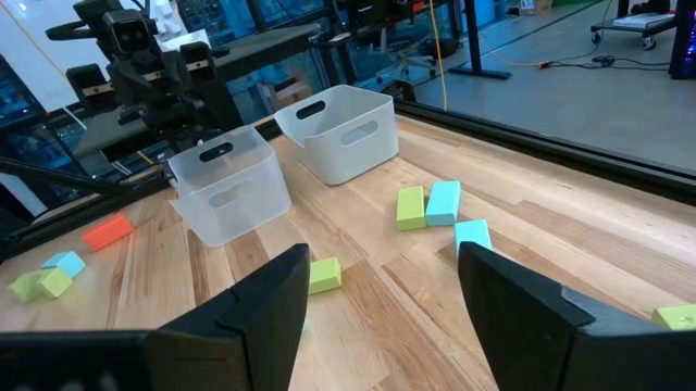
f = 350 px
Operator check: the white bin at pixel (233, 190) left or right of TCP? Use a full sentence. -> The white bin at pixel (233, 190) lies to the gripper's left.
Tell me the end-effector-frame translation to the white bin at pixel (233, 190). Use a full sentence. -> Using the gripper's own axes, the move from the fingertips to the white bin at pixel (233, 190) is 15.9 centimetres left, 8.7 centimetres down and 30.6 centimetres forward.
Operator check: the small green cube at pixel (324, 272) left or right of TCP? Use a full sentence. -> The small green cube at pixel (324, 272) lies to the gripper's left.
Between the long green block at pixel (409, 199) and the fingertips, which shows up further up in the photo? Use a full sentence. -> In the photo, the long green block at pixel (409, 199) appears further up.
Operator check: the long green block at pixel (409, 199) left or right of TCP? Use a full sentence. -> The long green block at pixel (409, 199) lies to the gripper's right.
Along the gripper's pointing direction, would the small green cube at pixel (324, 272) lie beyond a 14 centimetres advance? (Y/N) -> Y
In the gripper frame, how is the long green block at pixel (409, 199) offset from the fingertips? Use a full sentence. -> The TCP reaches the long green block at pixel (409, 199) after a tool-frame translation of 4.9 centimetres right, 8.5 centimetres down and 27.2 centimetres forward.
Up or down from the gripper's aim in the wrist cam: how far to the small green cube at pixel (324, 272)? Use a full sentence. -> Seen from the wrist camera, the small green cube at pixel (324, 272) sits off the gripper axis vertically, at 12.9 centimetres down.
